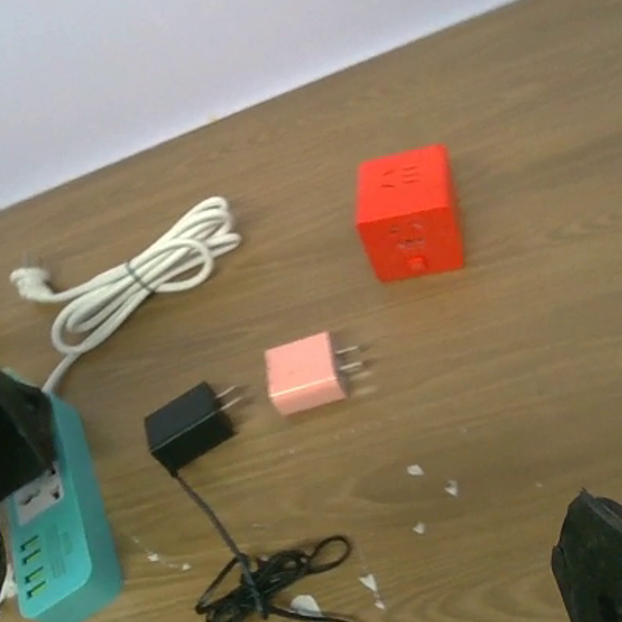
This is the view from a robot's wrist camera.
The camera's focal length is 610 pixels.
1. If the robot turned its wrist camera as little as possible so that the red cube at x=406, y=203 just slipped out of view, would it turn left or right?
(1) left
(2) right
(1)
2. If the red cube at x=406, y=203 were nudged slightly to the right in the image, would the gap between it and the plug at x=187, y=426 in the photo shrink?
(1) no
(2) yes
(1)
3. When passing the teal power strip over to the plug, does the object travel rightward in the photo?
(1) no
(2) yes
(2)
4. Compared with the spot now at the image centre, does the teal power strip slip out of the picture earlier or later when the camera turns left?
(1) later
(2) earlier
(1)
